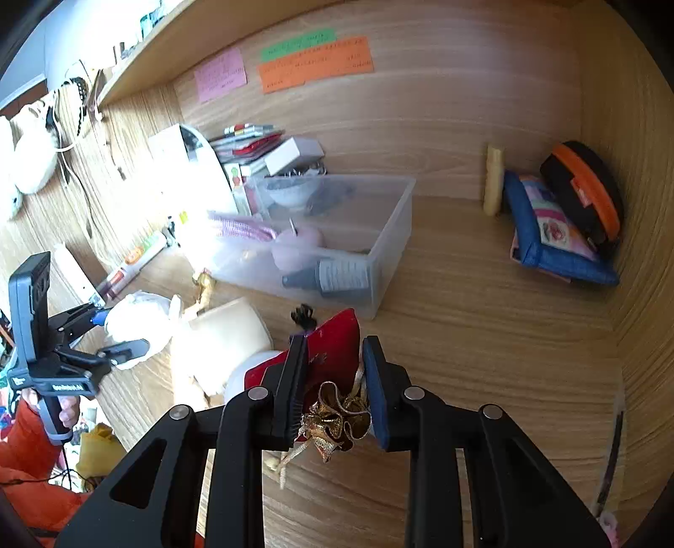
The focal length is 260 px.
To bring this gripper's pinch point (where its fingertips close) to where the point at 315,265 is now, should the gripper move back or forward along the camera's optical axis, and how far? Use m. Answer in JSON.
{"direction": "forward", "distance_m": 0.080}

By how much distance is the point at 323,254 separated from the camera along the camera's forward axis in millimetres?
194

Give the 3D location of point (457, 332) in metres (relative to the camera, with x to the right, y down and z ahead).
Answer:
(0.106, 0.043, 0.201)

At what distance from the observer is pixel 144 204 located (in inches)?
17.53

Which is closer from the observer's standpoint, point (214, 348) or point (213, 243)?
point (214, 348)

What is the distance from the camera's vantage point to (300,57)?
30.6cm

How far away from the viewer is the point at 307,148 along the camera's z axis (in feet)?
1.25

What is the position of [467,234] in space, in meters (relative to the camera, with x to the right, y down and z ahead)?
(0.173, -0.060, 0.299)

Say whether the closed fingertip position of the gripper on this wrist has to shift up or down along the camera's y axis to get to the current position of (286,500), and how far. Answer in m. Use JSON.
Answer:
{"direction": "down", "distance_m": 0.107}

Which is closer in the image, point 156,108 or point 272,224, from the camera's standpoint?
point 272,224

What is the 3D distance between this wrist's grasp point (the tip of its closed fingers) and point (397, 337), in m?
0.10

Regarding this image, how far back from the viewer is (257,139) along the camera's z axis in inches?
14.11

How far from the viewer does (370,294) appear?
20.9 cm

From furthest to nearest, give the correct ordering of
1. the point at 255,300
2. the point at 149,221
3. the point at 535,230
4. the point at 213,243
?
the point at 149,221 → the point at 255,300 → the point at 213,243 → the point at 535,230

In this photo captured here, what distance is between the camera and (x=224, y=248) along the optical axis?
0.25m

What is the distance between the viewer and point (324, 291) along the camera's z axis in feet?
0.77

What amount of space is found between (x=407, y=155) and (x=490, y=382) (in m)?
0.34

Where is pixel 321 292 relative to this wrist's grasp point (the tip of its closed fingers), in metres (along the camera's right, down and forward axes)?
(-0.012, -0.026, 0.108)

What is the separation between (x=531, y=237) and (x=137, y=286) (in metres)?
0.56

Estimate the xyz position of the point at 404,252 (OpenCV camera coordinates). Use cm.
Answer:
(8.3, -3.3, 29.5)

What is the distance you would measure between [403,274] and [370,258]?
0.10 metres

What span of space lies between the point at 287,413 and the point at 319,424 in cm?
2.4

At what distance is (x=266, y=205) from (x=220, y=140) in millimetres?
168

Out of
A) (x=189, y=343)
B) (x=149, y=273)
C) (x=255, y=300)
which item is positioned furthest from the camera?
(x=149, y=273)

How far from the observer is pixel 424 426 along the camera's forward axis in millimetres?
61

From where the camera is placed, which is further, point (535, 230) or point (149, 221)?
point (149, 221)

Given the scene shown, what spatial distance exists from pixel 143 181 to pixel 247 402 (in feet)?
1.92
